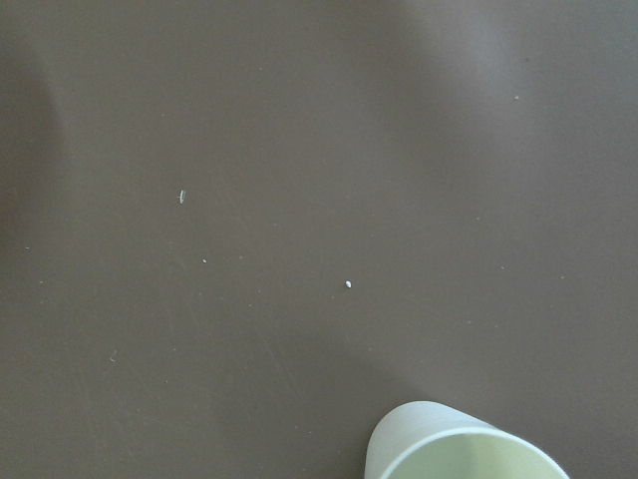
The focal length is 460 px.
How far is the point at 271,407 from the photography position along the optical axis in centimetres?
23.8

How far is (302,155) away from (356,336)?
0.332ft

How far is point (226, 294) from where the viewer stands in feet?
0.801

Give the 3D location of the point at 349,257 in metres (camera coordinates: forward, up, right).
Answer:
(0.246, -0.008, 0.016)

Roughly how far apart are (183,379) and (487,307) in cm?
16.3

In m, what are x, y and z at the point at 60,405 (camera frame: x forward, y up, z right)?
(0.238, -0.084, -0.133)

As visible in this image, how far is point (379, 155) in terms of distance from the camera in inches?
9.93

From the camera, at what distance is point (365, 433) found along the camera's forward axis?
237 millimetres

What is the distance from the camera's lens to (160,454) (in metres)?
0.235

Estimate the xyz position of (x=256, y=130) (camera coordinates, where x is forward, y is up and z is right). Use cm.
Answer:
(25.3, 6.1, -3.4)

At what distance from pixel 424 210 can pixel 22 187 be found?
21.7cm

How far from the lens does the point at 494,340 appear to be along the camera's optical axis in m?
0.242

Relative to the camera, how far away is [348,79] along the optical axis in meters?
0.256

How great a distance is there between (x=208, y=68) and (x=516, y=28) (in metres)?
0.174

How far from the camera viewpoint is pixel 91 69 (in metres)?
0.257

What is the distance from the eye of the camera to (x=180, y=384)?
0.785 ft

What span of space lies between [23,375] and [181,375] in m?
0.082

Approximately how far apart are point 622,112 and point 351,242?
0.167 m
